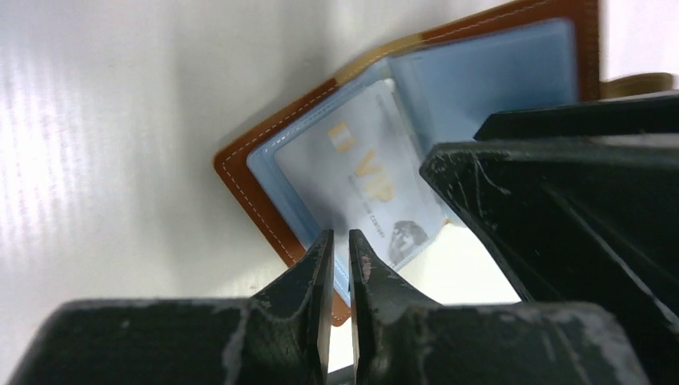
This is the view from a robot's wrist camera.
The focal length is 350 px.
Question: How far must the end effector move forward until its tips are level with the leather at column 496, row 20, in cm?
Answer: 4.2 cm

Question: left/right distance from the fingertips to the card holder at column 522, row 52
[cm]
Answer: 6.0 cm to the right

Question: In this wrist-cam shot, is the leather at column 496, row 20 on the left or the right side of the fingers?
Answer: right

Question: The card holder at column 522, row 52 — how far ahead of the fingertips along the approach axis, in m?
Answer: 0.026 m

